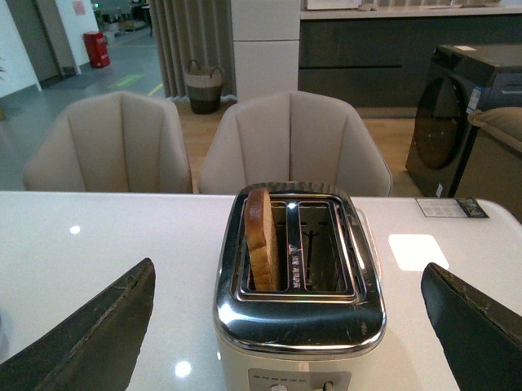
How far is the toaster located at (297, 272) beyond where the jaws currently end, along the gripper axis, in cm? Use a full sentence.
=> Depth-wise, along the approach, the toaster located at (297, 272) lies in front of the fingers by 16cm.
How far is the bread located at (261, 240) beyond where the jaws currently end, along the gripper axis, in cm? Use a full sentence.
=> Depth-wise, along the approach, the bread located at (261, 240) lies in front of the fingers by 17cm.
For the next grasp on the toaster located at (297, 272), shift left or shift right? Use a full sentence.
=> Relative to the gripper, the toaster located at (297, 272) is on the right.
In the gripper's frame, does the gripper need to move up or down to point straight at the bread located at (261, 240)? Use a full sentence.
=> In the gripper's frame, pointing straight at the bread located at (261, 240) requires the gripper to move down.
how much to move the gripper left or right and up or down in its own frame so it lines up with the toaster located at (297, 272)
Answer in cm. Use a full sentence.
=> The alignment correction needed for the toaster located at (297, 272) in the gripper's frame is 3cm right and 15cm down.
